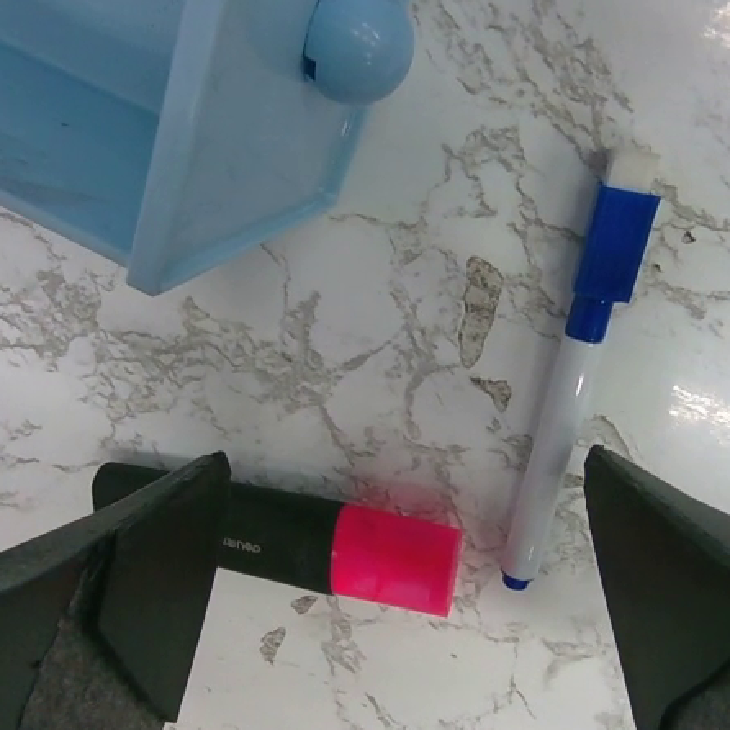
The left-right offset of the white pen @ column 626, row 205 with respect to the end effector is 4.5 cm right.
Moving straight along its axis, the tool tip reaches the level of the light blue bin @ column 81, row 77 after 7.1 cm.
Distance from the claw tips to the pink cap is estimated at 3.0 cm.
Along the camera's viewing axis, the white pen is 12.8 cm out.
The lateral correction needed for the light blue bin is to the left.
